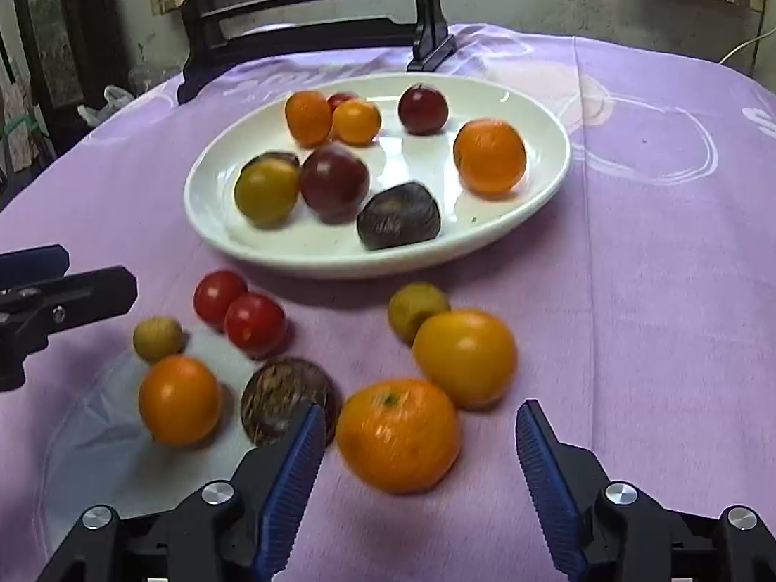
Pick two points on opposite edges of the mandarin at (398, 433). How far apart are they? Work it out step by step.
True size ~ 4.0 cm
Opposite edges: (398, 378), (398, 494)
Size in pixels = 494 - 378 = 116 px
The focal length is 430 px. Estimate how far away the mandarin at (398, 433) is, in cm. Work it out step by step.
Depth = focal length * true size / size in pixels = 430 * 4.0 / 116 = 14.8 cm
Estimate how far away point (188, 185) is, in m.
0.24
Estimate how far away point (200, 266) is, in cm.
24.3
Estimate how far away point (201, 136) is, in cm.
37.5
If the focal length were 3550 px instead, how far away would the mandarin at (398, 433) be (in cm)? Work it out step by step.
Depth = focal length * true size / size in pixels = 3550 * 4.0 / 116 = 122.4 cm
